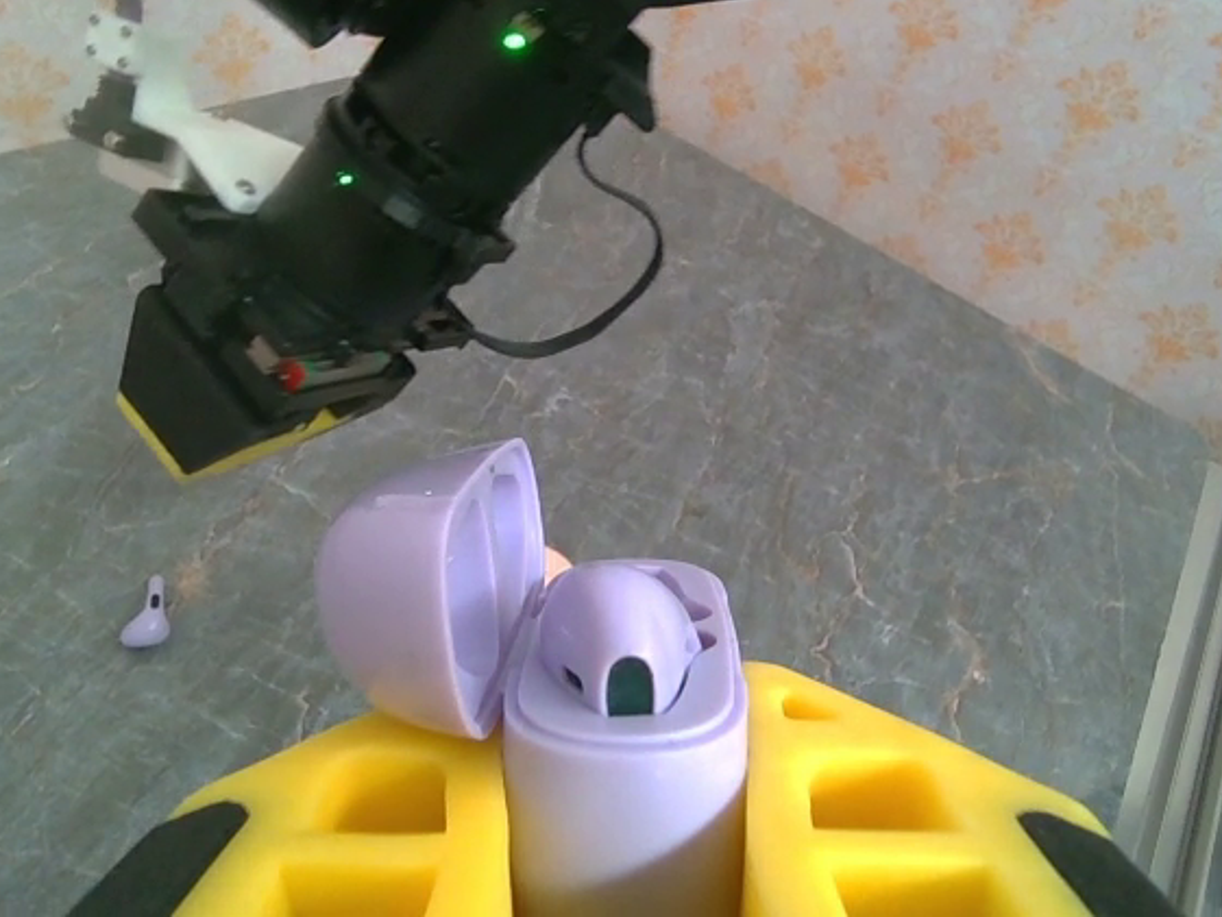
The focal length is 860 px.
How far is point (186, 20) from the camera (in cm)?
58.5
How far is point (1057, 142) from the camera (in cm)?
64.2
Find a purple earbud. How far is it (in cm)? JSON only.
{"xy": [144, 632], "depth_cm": 32.1}
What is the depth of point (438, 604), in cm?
6.2
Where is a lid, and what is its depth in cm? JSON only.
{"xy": [432, 563], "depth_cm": 6.4}
